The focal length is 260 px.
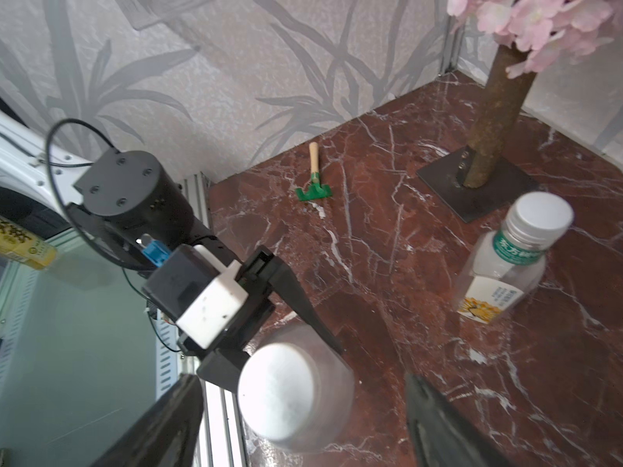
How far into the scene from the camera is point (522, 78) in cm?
33.6

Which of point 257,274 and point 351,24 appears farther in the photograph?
point 351,24

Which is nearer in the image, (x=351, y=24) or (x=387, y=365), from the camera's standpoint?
(x=387, y=365)

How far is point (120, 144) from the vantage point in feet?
2.002

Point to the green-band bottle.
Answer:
(541, 215)

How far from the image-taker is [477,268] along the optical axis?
11.85 inches

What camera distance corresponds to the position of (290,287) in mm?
211

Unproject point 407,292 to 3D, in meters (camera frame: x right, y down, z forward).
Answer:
(0.152, 0.088, 0.426)

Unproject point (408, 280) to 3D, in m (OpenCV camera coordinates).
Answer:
(0.156, 0.072, 0.436)

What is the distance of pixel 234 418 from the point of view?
1.266ft

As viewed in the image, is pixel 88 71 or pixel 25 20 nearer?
pixel 25 20

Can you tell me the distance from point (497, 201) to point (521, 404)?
0.292 meters

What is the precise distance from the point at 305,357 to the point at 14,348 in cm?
78.8

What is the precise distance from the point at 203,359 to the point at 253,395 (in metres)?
0.106

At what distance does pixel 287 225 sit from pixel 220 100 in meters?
0.330

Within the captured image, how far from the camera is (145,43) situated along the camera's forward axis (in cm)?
50.0

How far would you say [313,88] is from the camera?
66.8 cm

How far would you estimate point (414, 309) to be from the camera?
0.411 m
